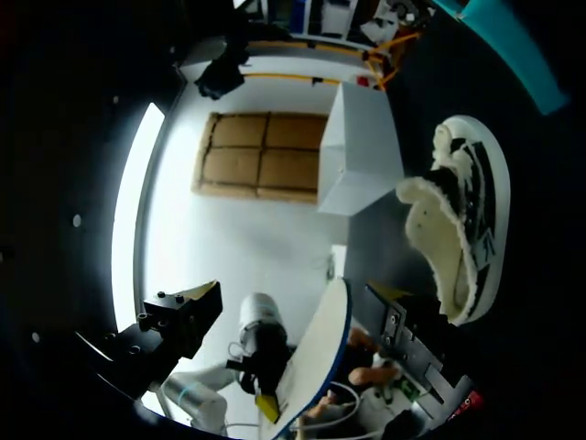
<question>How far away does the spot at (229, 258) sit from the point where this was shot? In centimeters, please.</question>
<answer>157.8cm</answer>
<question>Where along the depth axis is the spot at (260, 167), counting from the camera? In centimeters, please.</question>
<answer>153.0cm</answer>
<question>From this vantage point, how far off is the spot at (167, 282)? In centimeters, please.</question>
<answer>155.4cm</answer>
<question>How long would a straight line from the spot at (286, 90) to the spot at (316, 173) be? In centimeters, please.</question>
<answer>105.7cm</answer>
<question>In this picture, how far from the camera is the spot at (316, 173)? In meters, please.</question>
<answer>1.502m</answer>
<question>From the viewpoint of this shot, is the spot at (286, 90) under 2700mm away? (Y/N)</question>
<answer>Y</answer>
